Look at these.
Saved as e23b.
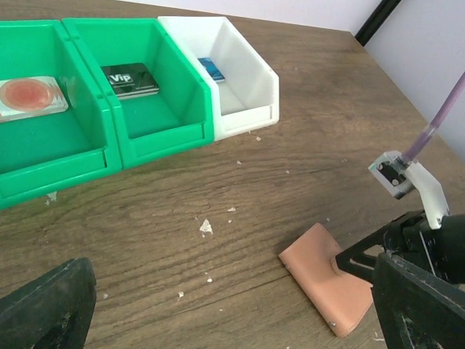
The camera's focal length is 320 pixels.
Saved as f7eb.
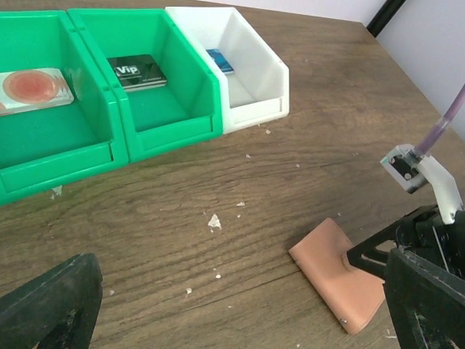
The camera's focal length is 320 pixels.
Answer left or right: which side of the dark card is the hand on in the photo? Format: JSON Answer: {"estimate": "right"}
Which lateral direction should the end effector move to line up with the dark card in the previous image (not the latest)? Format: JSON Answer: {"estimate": "left"}
